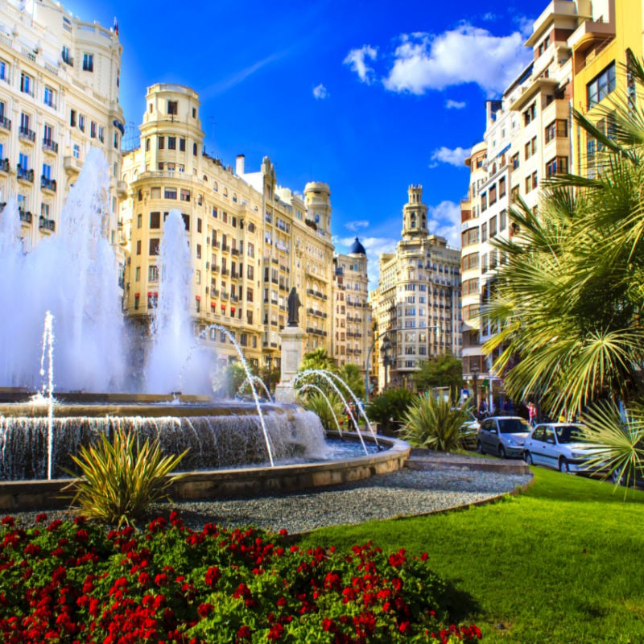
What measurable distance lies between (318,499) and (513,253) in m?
5.28

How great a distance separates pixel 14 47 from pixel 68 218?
20894 millimetres

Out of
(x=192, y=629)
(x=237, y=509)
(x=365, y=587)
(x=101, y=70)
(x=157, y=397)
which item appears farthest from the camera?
(x=101, y=70)

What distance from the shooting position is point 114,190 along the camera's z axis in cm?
5175

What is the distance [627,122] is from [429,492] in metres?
6.42

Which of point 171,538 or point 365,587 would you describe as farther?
point 171,538

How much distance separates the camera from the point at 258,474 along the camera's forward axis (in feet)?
33.2

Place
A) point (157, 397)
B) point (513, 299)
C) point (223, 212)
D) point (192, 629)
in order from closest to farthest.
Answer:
point (192, 629), point (513, 299), point (157, 397), point (223, 212)

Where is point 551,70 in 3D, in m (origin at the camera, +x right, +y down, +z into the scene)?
(14.20, -15.54, 40.00)

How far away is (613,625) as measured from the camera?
4.93 m

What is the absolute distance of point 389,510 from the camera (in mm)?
9070

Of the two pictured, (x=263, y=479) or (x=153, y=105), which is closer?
(x=263, y=479)

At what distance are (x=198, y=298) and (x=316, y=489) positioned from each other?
2027 inches

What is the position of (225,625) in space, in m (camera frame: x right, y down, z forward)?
(-0.58, 1.84, 3.92)

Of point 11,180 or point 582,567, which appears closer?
point 582,567

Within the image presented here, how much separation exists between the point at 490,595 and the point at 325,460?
9.24m

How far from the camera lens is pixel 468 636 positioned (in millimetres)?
3943

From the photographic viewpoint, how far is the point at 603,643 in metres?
4.60

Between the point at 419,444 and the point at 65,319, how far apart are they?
15648 mm

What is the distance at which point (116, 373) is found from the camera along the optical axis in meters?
27.5

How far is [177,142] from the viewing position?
196 ft

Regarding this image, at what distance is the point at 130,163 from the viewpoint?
205ft

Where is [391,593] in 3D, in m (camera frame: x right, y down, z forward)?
(0.49, 1.90, 4.52)
